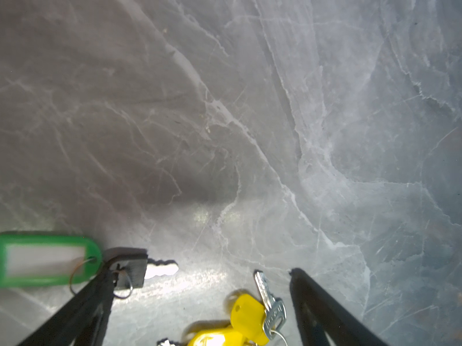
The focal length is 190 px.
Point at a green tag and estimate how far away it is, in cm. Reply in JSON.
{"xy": [14, 260], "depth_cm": 8.8}
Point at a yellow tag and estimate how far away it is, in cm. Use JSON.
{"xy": [249, 310], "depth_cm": 13.6}
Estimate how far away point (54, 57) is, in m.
0.083
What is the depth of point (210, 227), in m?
0.121
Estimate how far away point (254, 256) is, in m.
0.137
